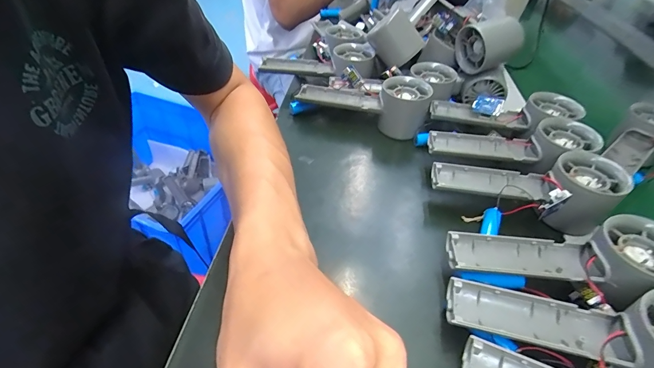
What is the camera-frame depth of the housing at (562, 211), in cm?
31.9
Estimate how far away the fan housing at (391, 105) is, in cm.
42.3
